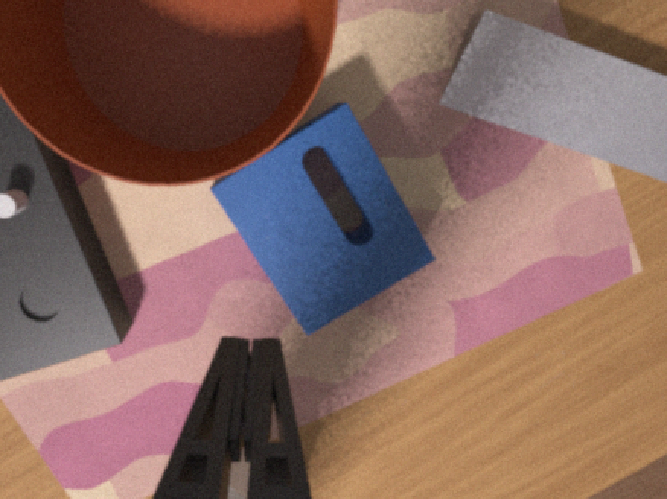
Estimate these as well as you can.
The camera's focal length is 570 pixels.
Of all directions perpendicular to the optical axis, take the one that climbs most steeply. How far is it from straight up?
74 degrees

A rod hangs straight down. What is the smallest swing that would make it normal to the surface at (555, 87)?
24 degrees

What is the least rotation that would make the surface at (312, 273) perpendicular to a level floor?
90 degrees

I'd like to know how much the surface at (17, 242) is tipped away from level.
0 degrees

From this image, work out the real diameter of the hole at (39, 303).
0.8 inches

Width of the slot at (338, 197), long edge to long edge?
0.6 inches

